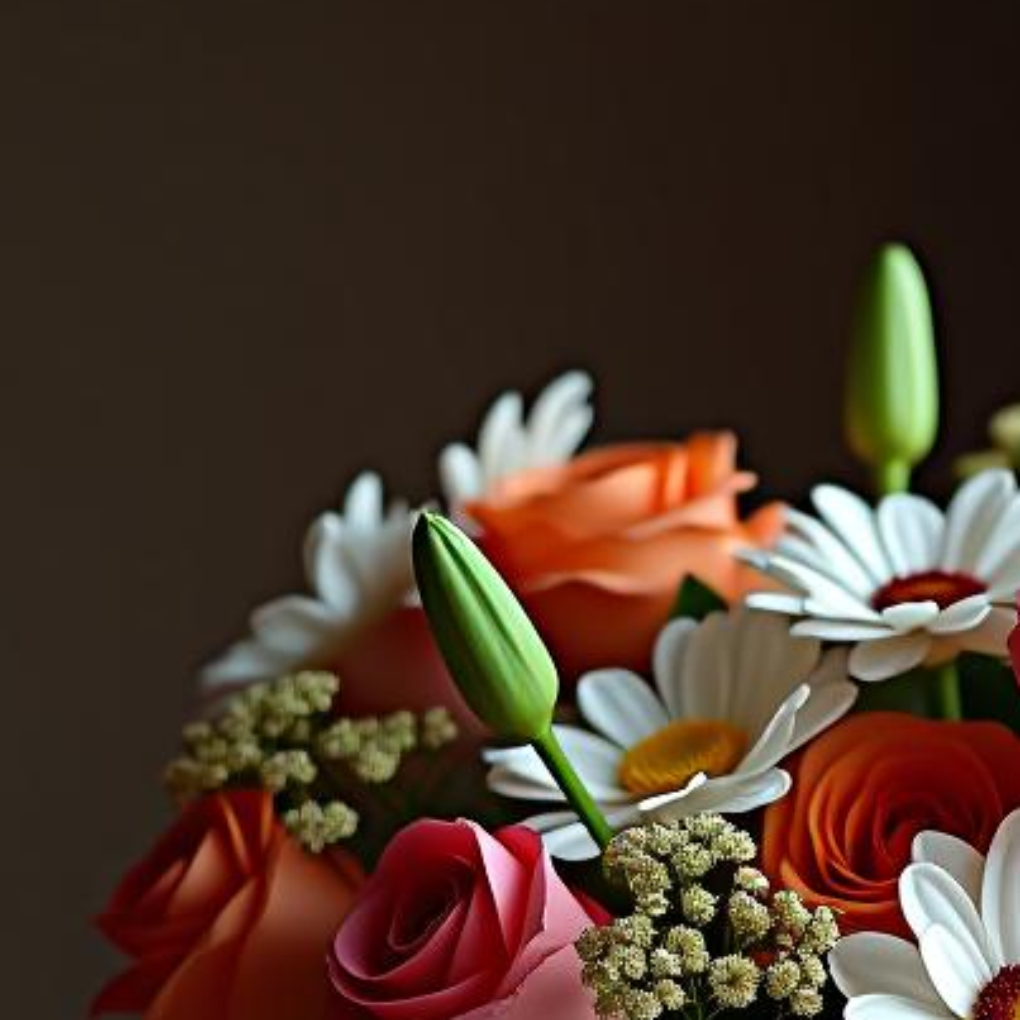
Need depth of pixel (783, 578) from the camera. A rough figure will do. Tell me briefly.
From the lens, pixel (783, 578) is about 98 centimetres away.

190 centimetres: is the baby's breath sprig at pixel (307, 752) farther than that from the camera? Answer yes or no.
No.

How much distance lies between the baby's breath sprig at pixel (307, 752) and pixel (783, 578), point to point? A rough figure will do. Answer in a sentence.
In the real scene, the baby's breath sprig at pixel (307, 752) and pixel (783, 578) are separated by 10 centimetres, point to point.

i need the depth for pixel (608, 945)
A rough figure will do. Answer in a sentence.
Relative to the camera, pixel (608, 945) sits at a depth of 92 centimetres.

